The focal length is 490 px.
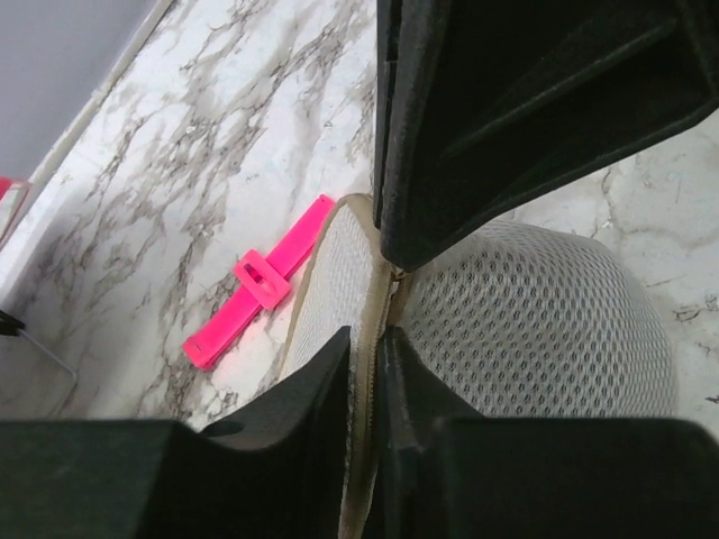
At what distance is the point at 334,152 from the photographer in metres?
0.393

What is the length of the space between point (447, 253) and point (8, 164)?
571 mm

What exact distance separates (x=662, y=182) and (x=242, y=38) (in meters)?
0.400

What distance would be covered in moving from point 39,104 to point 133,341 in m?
0.308

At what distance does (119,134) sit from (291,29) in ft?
0.686

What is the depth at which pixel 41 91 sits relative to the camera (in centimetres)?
53.6

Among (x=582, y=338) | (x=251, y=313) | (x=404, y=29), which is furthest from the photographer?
(x=251, y=313)

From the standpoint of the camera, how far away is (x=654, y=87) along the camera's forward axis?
9.4 cm

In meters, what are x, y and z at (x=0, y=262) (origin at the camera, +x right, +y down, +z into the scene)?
(-0.373, -0.007, 0.528)

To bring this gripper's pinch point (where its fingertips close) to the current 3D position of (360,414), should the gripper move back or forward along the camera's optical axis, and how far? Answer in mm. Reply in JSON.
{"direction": "back", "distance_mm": 26}

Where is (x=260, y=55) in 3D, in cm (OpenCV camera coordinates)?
(-9.3, -20.2, 46.7)

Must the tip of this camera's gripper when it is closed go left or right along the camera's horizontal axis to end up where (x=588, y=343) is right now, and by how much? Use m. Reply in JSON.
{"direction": "right", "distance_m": 0.079}

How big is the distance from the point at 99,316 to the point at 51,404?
0.084 meters

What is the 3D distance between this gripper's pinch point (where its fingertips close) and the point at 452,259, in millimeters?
36

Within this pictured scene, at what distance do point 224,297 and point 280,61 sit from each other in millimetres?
224

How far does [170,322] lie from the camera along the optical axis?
1.330ft

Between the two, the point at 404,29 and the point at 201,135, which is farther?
the point at 201,135

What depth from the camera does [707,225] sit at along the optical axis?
26.7 centimetres

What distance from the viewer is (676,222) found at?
273 mm

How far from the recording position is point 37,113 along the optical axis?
1.780 ft

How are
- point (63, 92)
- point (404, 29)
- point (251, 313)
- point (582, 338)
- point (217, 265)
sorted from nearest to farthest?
point (404, 29)
point (582, 338)
point (251, 313)
point (217, 265)
point (63, 92)

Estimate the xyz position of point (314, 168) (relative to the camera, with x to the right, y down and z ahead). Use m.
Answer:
(-0.036, -0.081, 0.396)

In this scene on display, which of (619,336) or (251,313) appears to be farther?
(251,313)

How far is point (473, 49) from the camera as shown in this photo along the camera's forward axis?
8.8 cm

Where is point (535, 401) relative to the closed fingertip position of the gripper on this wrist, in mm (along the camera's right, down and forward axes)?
(56, 23, 7)

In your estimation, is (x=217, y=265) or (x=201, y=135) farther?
(x=201, y=135)

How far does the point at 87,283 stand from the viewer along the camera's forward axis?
0.462m
